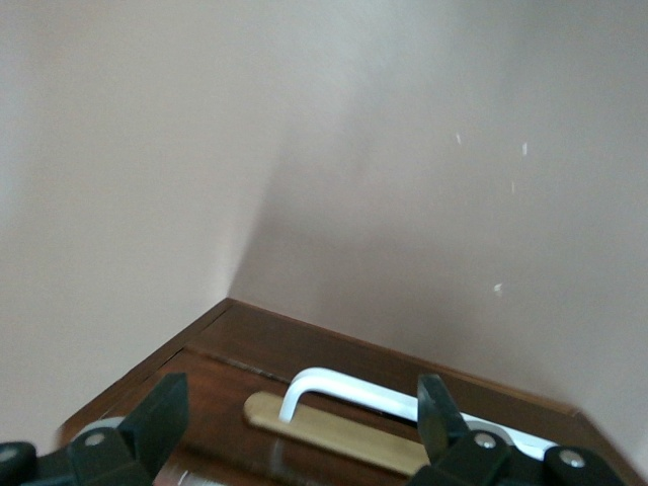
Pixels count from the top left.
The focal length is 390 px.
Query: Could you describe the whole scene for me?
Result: A dark brown wooden surface sits in the corner of a room with plain, pale walls, one of which has a few small white marks. A curved white bar and a flat tan strip with a rounded end lie across the wood. Black gripper parts with silver screws reach in from the bottom of the picture.
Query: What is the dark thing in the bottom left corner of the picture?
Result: Part of the black gripper
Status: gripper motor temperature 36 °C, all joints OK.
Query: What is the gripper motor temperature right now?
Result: 36 °C
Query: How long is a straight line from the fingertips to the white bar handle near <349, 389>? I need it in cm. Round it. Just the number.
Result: 5
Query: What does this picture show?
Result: It shows a brown wooden surface against pale walls, with a white curved bar and a tan strip on it and black gripper parts in front.
